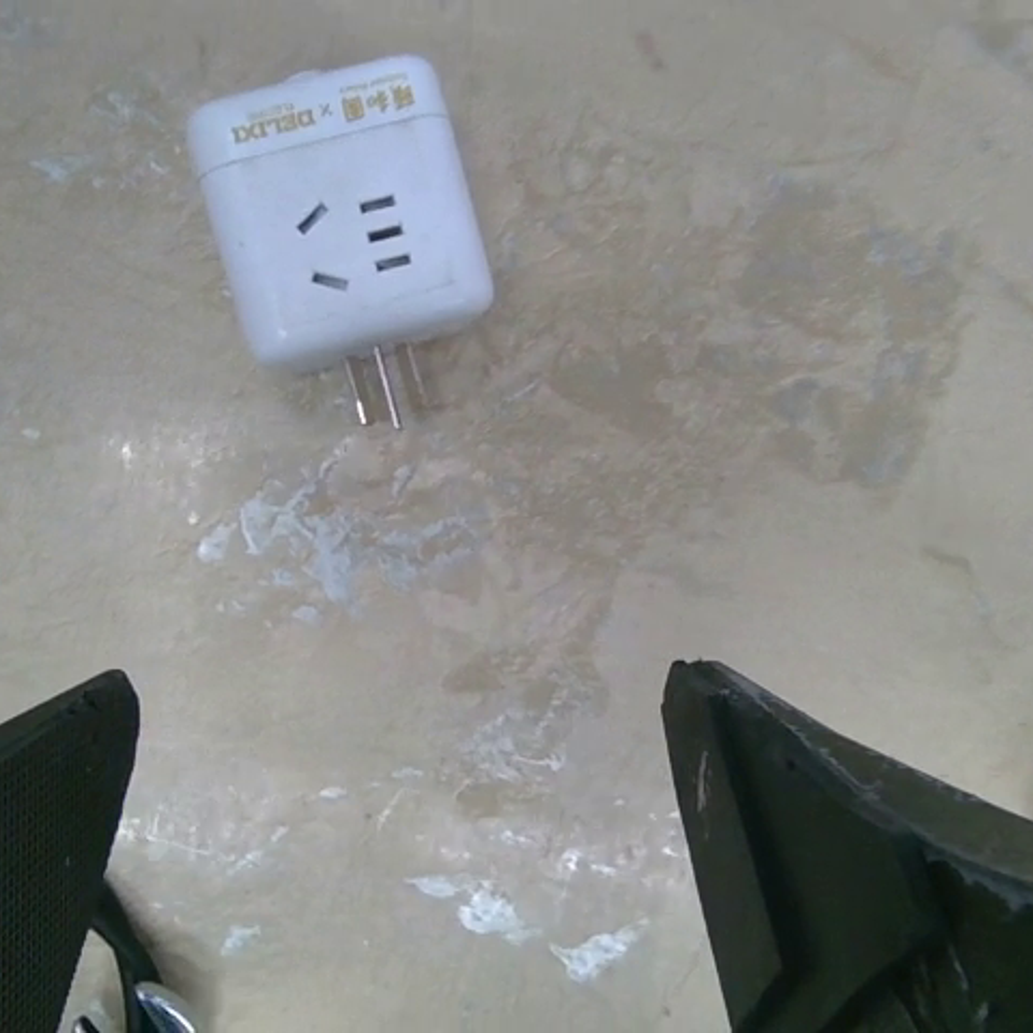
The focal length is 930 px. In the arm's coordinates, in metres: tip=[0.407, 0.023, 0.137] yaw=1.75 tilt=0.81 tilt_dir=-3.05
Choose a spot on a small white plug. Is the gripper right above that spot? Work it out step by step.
Small white plug: pixel (338, 211)
Spot straight below the gripper: (390, 595)
Offset right in the image: about -0.014 m
Offset up in the image: about 0.089 m
Image right, in the arm's axes = (cos(yaw), sin(yaw)) = (cos(1.75), sin(1.75)) = (-0.178, 0.984)
Image up, in the arm's axes = (-sin(yaw), cos(yaw)) = (-0.984, -0.178)
Move = offset right * image right + offset up * image up = -0.014 * (-0.178, 0.984) + 0.089 * (-0.984, -0.178) = (-0.085, -0.030) m
New position = tip + move = (0.407, 0.023) + (-0.085, -0.030) = (0.322, -0.007) m
Distance to move = sqrt((-0.085)^2 + (-0.030)^2) = 0.090 m
Lined up (within 0.02 m)? 0.090 >= 0.02, so no
